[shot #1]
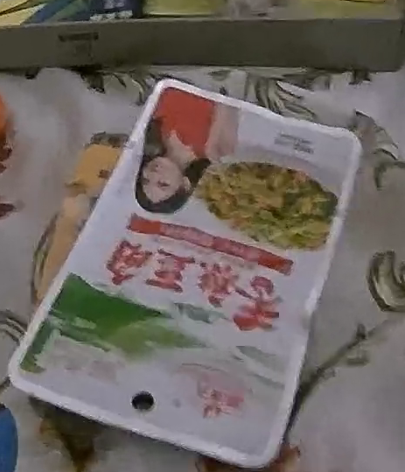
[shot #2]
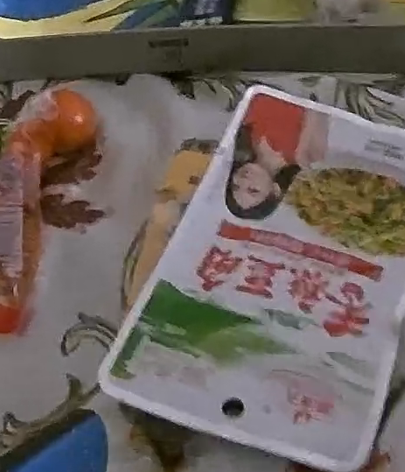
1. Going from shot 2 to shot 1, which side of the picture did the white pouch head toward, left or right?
left
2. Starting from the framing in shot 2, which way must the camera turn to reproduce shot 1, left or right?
right
